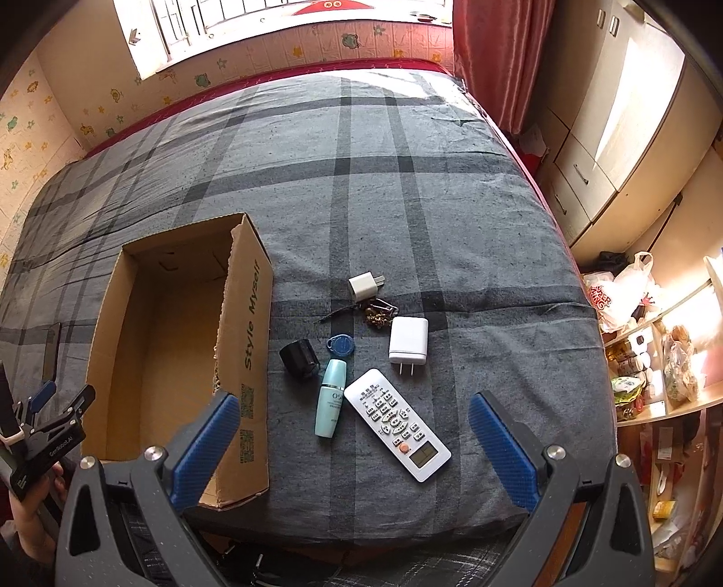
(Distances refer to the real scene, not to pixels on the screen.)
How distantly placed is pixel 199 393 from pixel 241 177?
16.05 inches

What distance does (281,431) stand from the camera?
0.943ft

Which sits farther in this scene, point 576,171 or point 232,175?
point 576,171

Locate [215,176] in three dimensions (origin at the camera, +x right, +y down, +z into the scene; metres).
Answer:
(-0.298, -0.289, 0.482)

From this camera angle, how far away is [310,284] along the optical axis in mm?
362

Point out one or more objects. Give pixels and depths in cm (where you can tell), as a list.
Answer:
- blue key fob (340, 345): 32.2 cm
- large white charger (408, 341): 30.3 cm
- white remote (396, 424): 27.2 cm
- red curtain (493, 58)
- black cap (298, 359): 29.3 cm
- pale teal bottle (330, 397): 28.5 cm

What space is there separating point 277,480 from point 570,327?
415 millimetres

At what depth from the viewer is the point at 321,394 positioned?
0.290 m

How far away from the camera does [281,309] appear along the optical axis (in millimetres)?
350

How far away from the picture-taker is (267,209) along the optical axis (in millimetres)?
428

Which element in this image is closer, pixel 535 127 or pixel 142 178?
pixel 142 178

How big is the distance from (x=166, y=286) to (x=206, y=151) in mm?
397

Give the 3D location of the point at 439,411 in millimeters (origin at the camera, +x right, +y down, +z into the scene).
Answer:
(91, 108, 285)

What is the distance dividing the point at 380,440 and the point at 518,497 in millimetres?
227

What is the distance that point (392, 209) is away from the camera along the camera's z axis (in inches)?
16.03

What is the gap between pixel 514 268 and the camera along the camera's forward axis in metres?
0.347

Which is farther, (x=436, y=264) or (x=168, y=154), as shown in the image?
(x=168, y=154)

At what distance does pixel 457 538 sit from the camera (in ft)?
0.756
